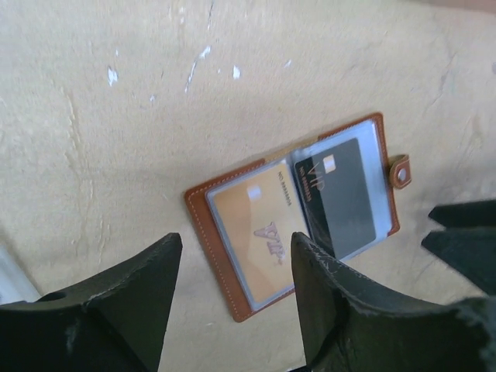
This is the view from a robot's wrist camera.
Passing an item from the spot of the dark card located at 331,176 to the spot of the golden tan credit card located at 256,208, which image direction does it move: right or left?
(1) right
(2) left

2

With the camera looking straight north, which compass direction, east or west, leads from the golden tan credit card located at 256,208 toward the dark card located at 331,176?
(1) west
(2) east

2

